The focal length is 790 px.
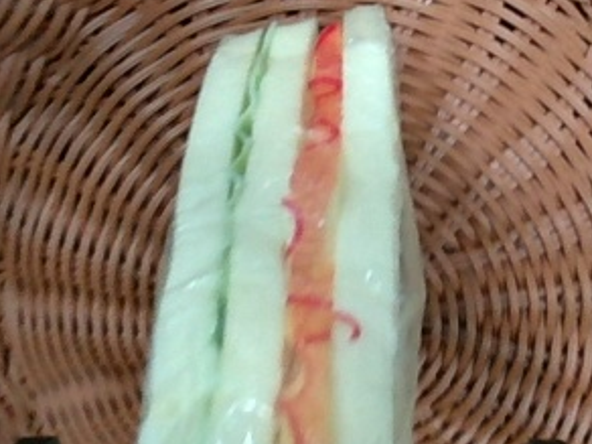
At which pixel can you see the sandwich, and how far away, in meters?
[280,351], 0.152 meters

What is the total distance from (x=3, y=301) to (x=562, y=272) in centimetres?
17.4

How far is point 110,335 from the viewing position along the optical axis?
25.1cm

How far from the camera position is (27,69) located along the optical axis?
235 mm

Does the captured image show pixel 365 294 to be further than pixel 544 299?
No

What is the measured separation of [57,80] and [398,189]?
0.119 m

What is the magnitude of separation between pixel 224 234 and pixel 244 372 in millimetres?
32

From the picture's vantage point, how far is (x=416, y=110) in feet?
0.721

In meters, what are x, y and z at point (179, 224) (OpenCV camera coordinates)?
(-0.025, 0.000, 0.176)

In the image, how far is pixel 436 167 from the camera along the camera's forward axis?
0.223 m

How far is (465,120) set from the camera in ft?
0.715

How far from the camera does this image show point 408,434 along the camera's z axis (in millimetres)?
160

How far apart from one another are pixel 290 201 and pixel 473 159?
0.075m

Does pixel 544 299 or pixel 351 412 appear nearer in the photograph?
pixel 351 412

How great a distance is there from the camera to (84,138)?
24.0cm

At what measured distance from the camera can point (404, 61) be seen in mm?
216

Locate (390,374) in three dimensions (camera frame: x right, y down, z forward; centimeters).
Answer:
(1.9, 2.9, 15.3)
